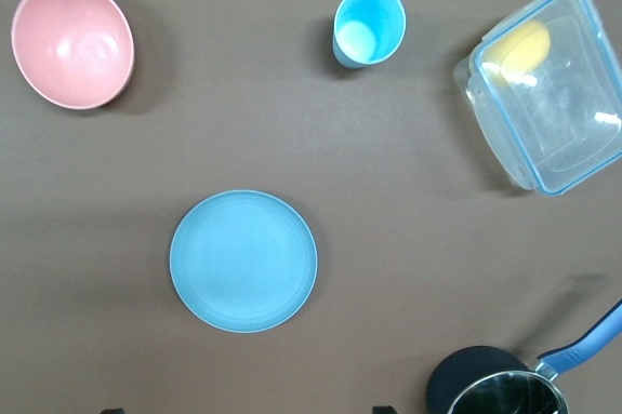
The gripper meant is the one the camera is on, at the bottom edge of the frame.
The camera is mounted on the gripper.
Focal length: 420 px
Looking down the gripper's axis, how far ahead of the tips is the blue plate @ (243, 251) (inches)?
Close to 16.7 in.
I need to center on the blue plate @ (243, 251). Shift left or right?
Pretty sure it's left.
